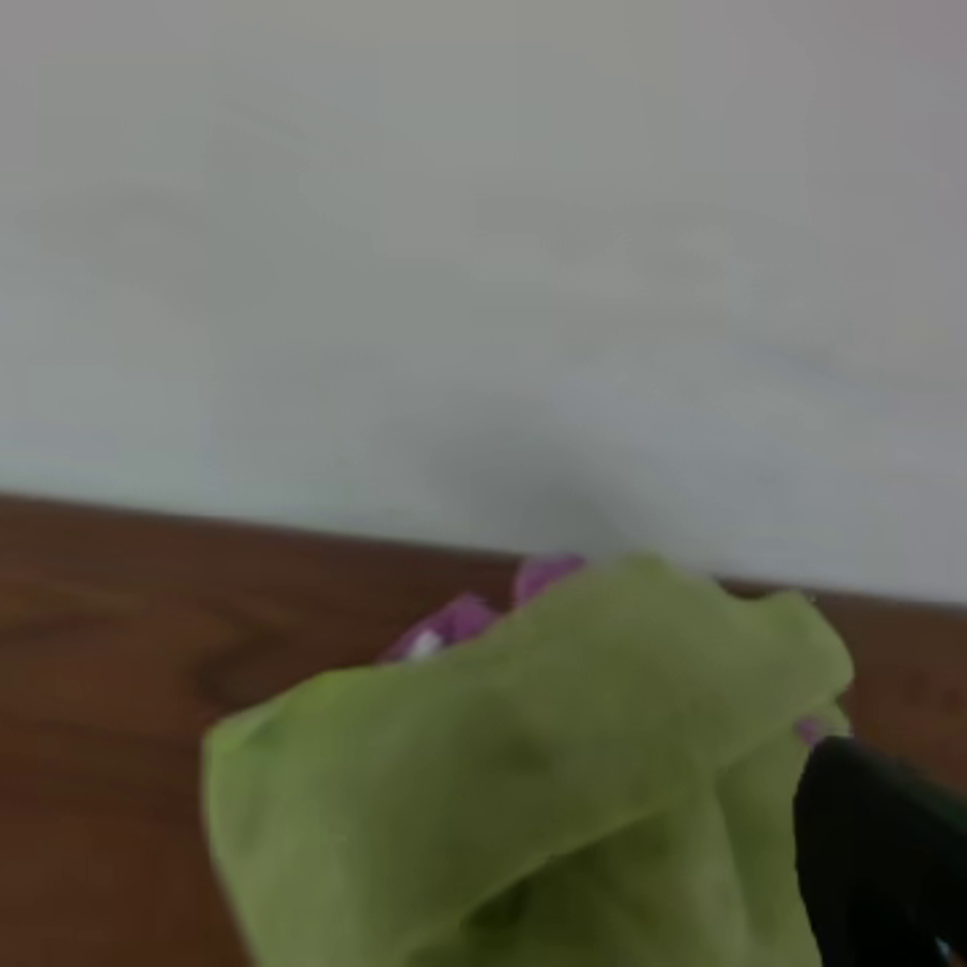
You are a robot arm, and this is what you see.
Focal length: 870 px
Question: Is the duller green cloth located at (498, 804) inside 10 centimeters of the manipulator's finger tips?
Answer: No.

